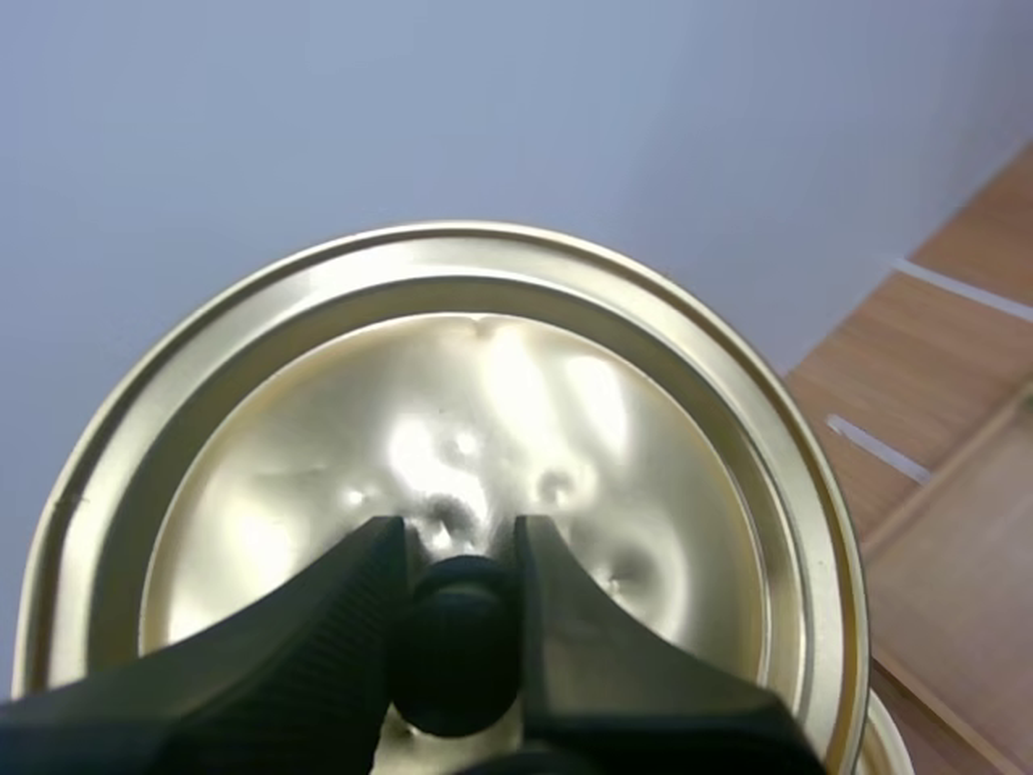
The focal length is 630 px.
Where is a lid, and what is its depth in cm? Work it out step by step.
Position in the image: (457, 378)
Endpoints: (80, 442), (845, 514)
Size in pixels = sqrt((845 - 80)^2 + (514 - 442)^2) = 768 px
Physical size: about 16.5 cm
Distance from the camera = focal length * physical size / size in pixels = 630 * 16.5 / 768 = 13.5 cm
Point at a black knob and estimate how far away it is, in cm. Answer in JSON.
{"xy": [454, 645], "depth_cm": 11.5}
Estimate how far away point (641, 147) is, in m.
0.343
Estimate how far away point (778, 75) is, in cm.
37.0
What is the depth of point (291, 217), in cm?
26.0
